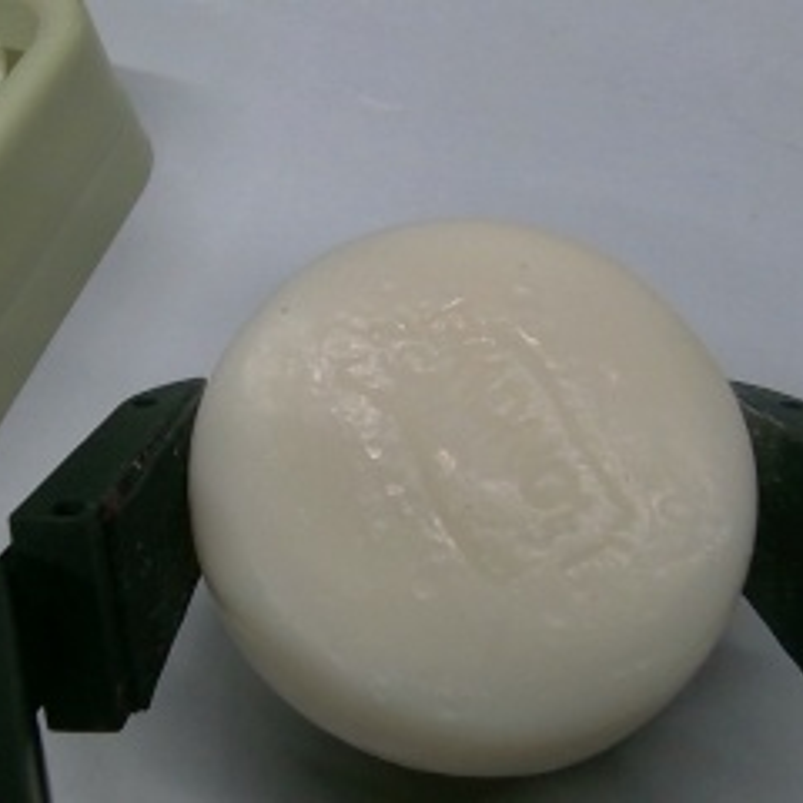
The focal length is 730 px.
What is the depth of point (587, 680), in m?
0.067
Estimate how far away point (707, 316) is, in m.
0.133
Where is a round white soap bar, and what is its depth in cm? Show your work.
Position in the image: (473, 503)
Edges: (272, 299), (670, 696)
Span in the image = sqrt((670 - 272)^2 + (696 - 299)^2) = 562 px
True span ≈ 5.9 cm
Distance from the camera = focal length * true span / span in the image = 730 * 5.9 / 562 = 7.7 cm
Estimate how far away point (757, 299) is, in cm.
13.4
